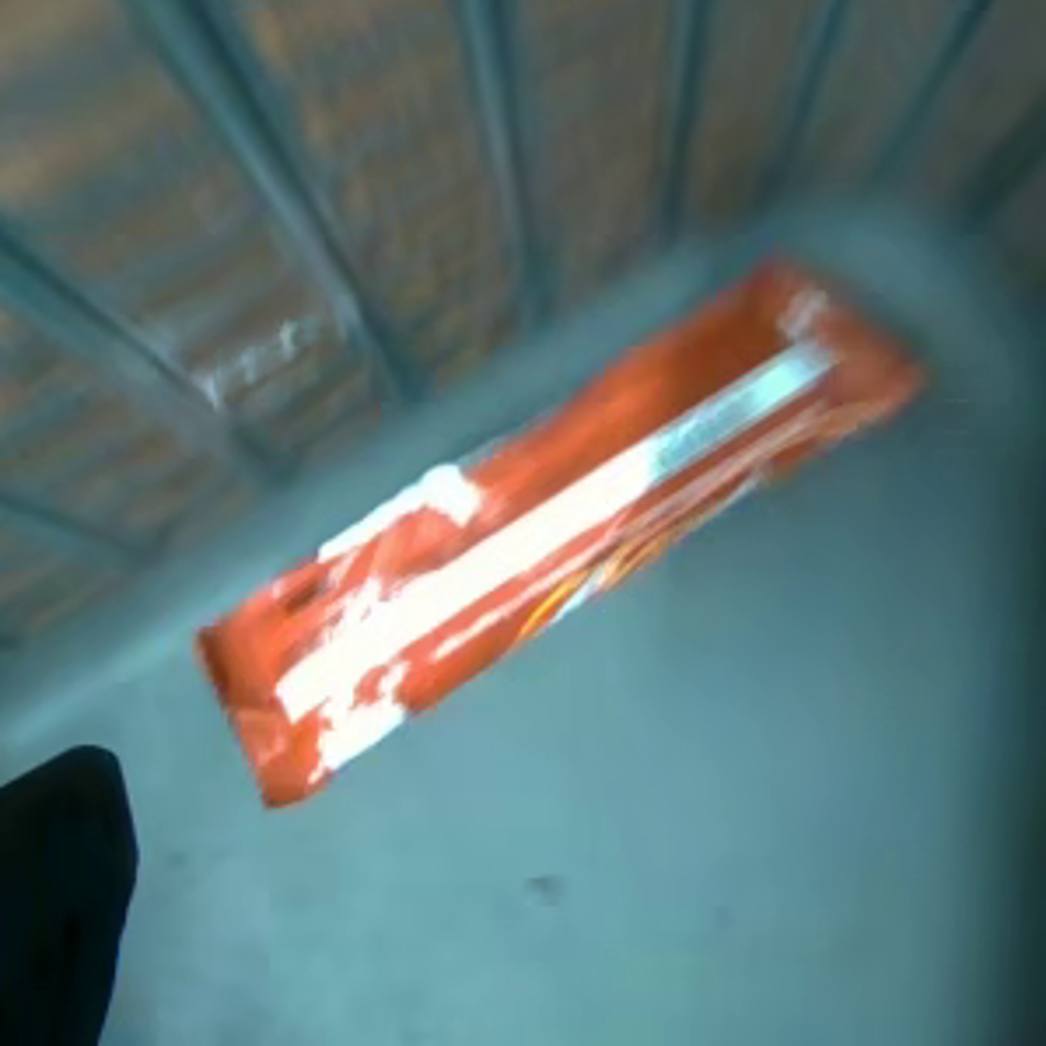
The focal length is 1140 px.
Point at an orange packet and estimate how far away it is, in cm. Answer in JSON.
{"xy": [516, 533], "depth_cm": 26.4}
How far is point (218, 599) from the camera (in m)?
0.275
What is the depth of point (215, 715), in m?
0.273
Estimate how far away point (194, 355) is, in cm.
19.1
